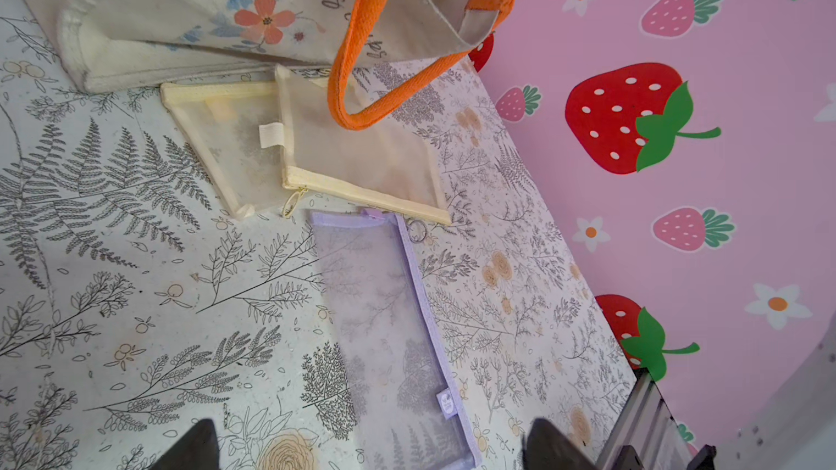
Estimate how far the floral-printed table cover at (34,280) sits to the left or right of the gripper tips. Answer in metres. Positive means right. -0.184
How far ahead of your fingertips is the floral-printed table cover at (34,280), counting only the way the gripper faces in metres? 0.101
